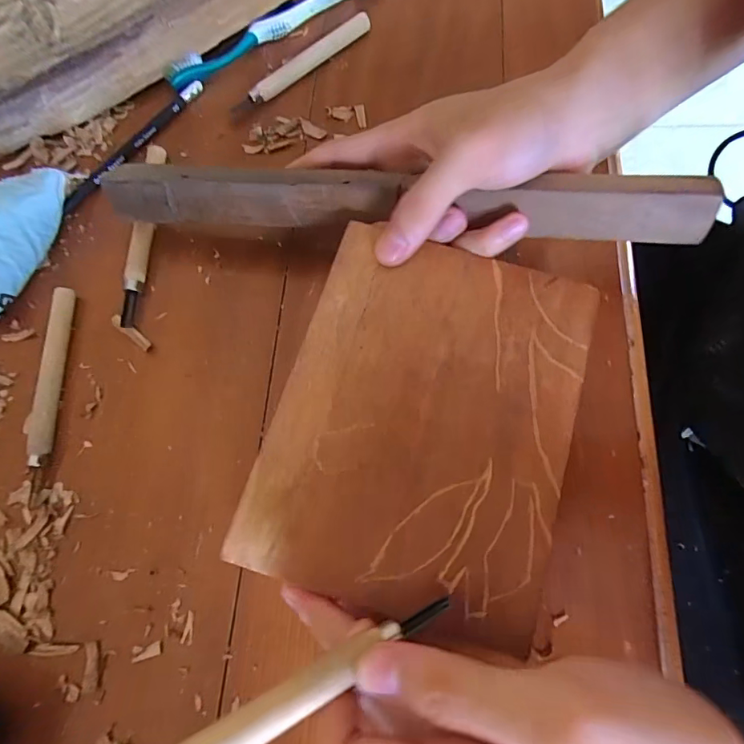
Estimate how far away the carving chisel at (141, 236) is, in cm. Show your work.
Edges: (156, 146), (126, 329)
Actual size ≈ 11.6 cm
Size in the image = sqrt((156 - 126)^2 + (329 - 146)^2) = 185 px
Focal length ≈ 460 px
Distance = focal length * actual size / size in the image = 460 * 11.6 / 185 = 28.8 cm
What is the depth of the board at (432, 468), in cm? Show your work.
Edges: (469, 256), (371, 617)
Actual size ≈ 16.9 cm
Size in the image = sqrt((469 - 371)^2 + (617 - 256)^2) = 374 px
Distance = focal length * actual size / size in the image = 460 * 16.9 / 374 = 20.8 cm
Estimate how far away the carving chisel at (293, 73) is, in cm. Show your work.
Edges: (233, 113), (369, 18)
Actual size ≈ 11.7 cm
Size in the image = sqrt((369 - 233)^2 + (113 - 18)^2) = 166 px
Distance = focal length * actual size / size in the image = 460 * 11.7 / 166 = 32.4 cm
